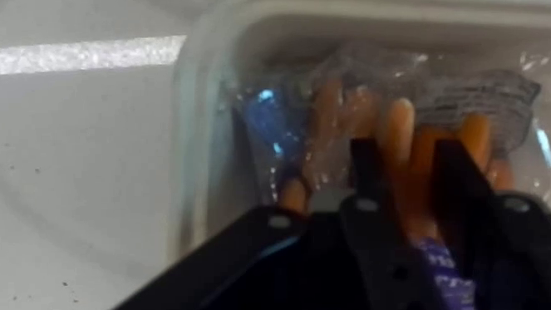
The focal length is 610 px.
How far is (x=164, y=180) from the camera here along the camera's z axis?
0.207m

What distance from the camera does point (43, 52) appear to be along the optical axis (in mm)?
193

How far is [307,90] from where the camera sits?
16.7 cm

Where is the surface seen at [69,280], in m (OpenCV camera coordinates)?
(-0.074, 0.045, 0.223)

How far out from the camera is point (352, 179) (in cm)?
15.2

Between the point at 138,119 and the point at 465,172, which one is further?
the point at 138,119

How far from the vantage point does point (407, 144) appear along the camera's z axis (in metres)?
0.167

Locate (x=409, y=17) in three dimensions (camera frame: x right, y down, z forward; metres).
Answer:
(0.032, -0.033, 0.145)

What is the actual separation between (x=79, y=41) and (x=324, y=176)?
0.088 m

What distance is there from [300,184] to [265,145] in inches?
0.62

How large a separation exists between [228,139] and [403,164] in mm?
49

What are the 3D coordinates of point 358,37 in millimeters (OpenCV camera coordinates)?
(22, -31, 160)

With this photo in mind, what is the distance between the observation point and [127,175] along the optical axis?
20.7 centimetres

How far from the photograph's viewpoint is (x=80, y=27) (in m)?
0.190

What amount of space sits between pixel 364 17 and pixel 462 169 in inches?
1.75

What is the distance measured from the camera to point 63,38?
0.628 ft

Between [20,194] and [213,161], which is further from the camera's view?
[20,194]

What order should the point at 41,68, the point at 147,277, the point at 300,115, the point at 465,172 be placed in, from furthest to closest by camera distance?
the point at 147,277 > the point at 41,68 > the point at 300,115 > the point at 465,172

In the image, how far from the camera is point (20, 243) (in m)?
0.219

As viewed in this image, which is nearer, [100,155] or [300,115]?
[300,115]

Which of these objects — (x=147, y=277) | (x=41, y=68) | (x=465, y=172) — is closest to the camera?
(x=465, y=172)

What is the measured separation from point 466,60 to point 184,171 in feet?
0.264
